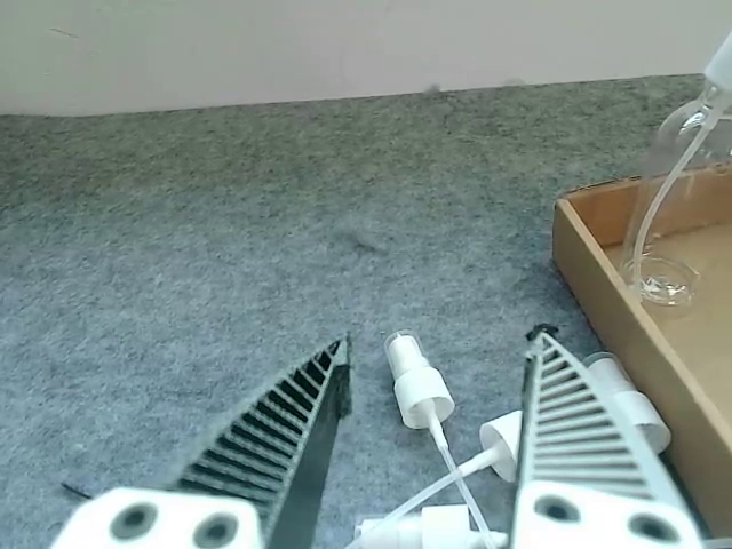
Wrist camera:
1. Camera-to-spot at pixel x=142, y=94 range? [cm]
47.5
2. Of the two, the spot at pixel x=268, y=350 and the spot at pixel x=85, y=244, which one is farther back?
spot at pixel x=85, y=244
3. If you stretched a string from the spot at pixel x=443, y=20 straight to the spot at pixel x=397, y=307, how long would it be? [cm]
24.9
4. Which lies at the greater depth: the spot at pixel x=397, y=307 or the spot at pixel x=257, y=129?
spot at pixel x=257, y=129
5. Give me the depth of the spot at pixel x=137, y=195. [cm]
38.7
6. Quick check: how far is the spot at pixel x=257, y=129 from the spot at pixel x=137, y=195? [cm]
11.0
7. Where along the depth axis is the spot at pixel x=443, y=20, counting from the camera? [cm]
39.8
